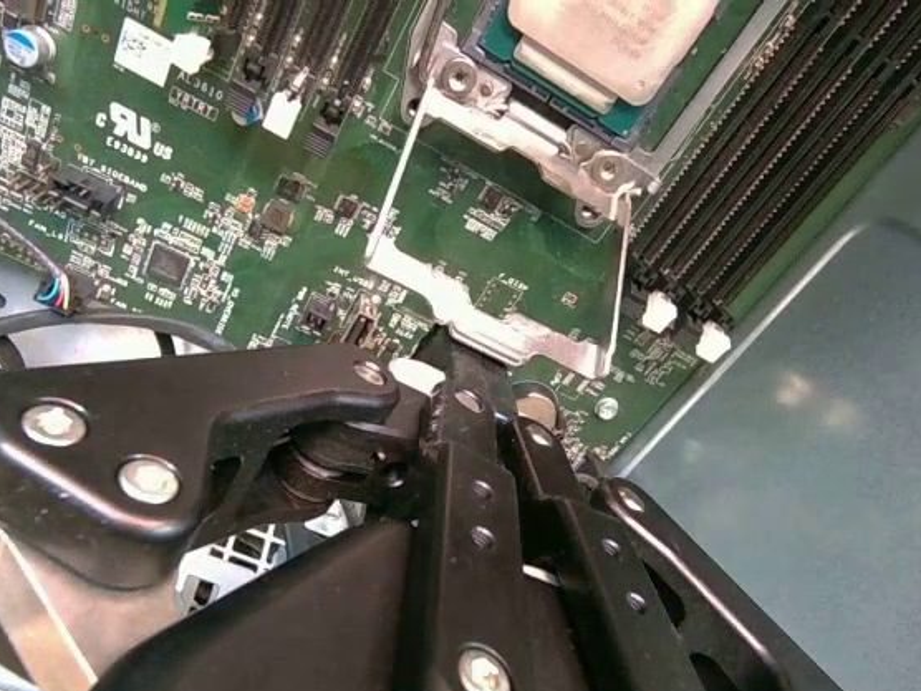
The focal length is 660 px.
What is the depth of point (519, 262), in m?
0.20
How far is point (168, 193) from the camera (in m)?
0.18
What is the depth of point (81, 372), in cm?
7.8
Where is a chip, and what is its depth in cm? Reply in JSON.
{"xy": [166, 264], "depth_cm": 19.5}
